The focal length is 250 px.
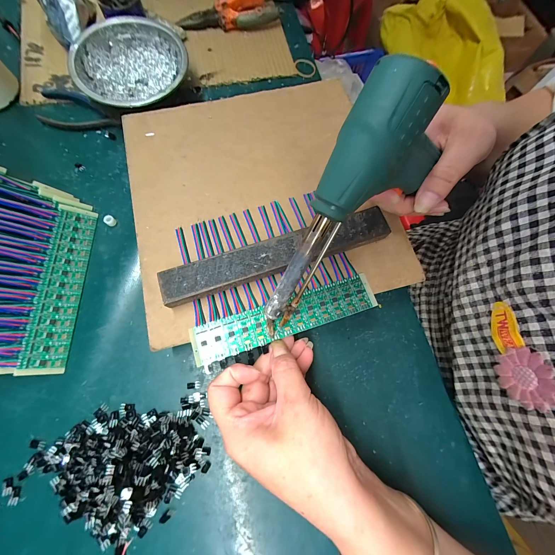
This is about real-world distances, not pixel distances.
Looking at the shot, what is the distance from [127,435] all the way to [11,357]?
118 mm

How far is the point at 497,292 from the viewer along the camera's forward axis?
7.56 inches

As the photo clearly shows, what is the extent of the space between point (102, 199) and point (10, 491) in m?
0.273

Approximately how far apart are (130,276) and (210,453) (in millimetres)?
184

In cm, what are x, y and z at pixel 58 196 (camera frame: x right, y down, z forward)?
(-22.8, -8.4, 25.9)

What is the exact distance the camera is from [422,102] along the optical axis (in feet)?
0.418

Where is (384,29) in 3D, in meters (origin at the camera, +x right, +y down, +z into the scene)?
(0.442, -1.027, 1.027)

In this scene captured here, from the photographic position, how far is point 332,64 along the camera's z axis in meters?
0.512

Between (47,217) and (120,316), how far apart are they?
12.2 centimetres

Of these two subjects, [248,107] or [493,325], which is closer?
[493,325]

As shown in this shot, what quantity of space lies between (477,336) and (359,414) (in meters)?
0.122

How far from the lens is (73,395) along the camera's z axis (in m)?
0.223

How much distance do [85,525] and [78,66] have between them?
0.448 metres

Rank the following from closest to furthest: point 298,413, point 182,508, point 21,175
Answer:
point 298,413 < point 182,508 < point 21,175

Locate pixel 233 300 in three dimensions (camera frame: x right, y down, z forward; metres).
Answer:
(-0.039, 0.021, 0.220)

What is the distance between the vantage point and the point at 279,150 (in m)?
0.269

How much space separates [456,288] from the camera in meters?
0.225

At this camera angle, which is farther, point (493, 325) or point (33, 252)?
point (33, 252)

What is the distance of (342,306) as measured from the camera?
22.4 cm

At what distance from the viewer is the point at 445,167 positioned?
17.7cm

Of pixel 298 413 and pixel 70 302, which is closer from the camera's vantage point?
pixel 298 413

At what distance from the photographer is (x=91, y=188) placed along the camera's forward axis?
0.926 ft

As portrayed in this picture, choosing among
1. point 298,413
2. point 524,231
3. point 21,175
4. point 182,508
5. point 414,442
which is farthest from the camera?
point 21,175
